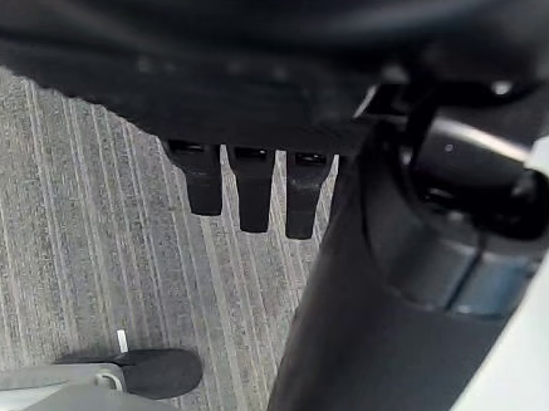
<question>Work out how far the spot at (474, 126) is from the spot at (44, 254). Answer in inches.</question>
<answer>23.8 in</answer>
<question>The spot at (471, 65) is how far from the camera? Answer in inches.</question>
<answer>1.9 in</answer>
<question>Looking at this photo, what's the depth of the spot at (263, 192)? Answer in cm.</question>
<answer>15.5 cm</answer>
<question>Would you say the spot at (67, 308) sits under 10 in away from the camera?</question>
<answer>no</answer>
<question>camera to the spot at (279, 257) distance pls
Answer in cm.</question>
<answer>60.9 cm</answer>
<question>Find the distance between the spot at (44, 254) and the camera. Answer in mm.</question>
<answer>545 mm</answer>
